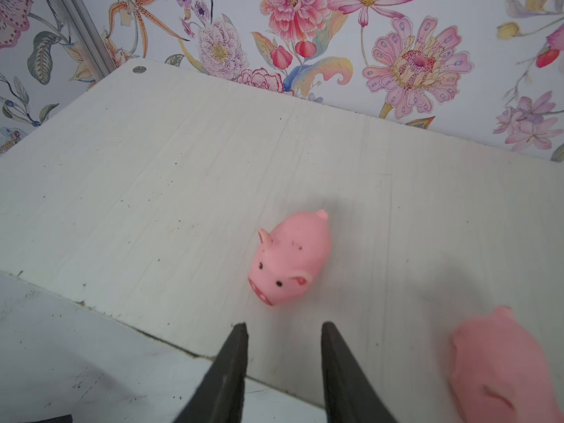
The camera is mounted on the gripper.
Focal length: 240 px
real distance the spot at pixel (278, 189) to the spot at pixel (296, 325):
79 mm
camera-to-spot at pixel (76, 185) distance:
153 mm
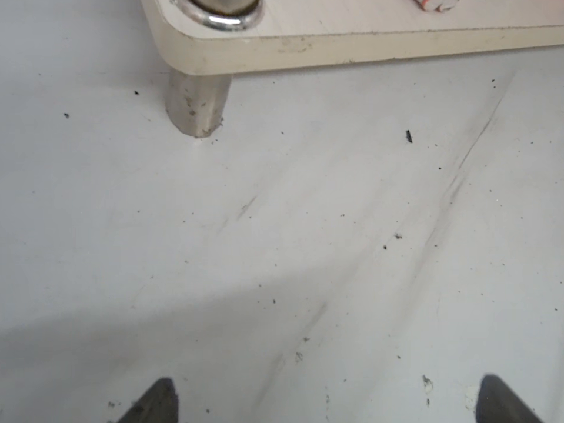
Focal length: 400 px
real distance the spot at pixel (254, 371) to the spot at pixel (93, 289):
63 mm
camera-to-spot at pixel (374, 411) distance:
160 mm
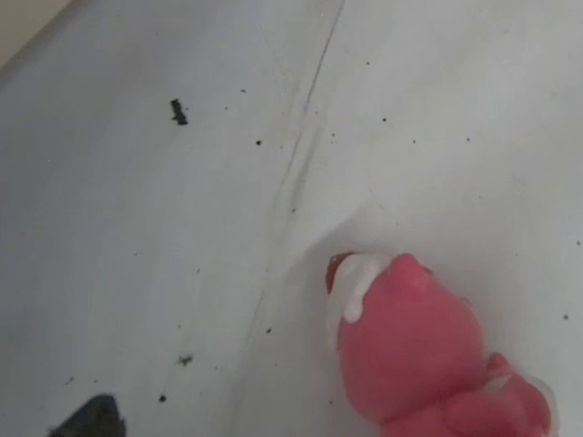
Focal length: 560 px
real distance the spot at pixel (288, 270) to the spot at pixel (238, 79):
54 mm
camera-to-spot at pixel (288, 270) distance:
162 mm
